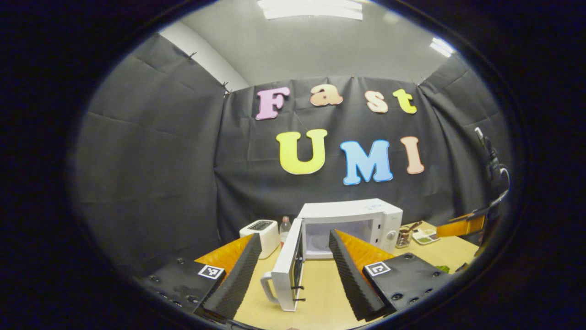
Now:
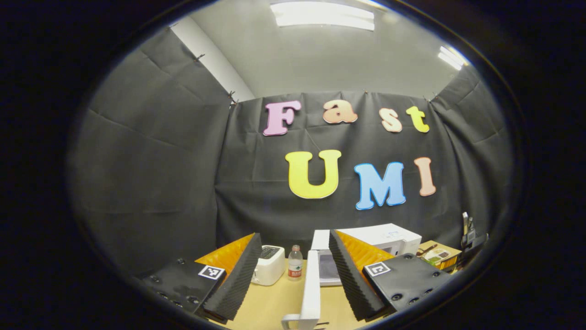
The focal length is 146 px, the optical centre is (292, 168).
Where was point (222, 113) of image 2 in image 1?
[217, 103]
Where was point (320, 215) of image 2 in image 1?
[310, 190]
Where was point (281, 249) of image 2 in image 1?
[274, 222]
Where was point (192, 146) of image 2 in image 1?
[191, 134]
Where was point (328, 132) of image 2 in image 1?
[315, 114]
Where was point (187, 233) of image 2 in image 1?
[190, 212]
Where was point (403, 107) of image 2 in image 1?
[389, 90]
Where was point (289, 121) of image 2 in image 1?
[279, 105]
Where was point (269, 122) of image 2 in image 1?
[261, 108]
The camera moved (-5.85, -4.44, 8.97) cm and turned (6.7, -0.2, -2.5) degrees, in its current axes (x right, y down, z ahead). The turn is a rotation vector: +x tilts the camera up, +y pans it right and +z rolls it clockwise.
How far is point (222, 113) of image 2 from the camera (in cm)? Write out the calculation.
Match in image 1: (217, 103)
Lens distortion: too large to triangulate
Estimated depth: about 106.1 cm
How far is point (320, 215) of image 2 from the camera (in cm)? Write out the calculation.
Match in image 1: (310, 190)
Lens distortion: too large to triangulate
Estimated depth: about 80.7 cm
